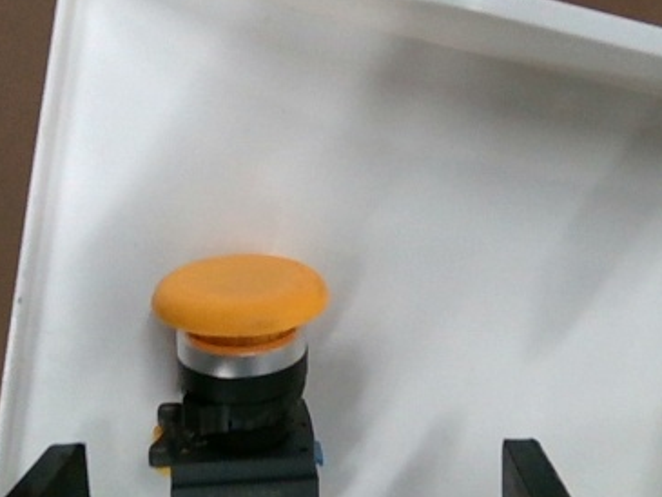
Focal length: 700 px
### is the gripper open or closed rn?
Open, jaws wide apart

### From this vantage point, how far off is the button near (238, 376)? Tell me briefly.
Depth: 149 mm.

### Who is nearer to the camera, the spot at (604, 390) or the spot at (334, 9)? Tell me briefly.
The spot at (334, 9), by the look of it.

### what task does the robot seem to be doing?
It looks like it's lining up to pick something up, though nothing is gripped yet.

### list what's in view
A push button with an orange-yellow mushroom cap, a silver ring and a black base, a white tray, a brown surface and two dark gripper tips.

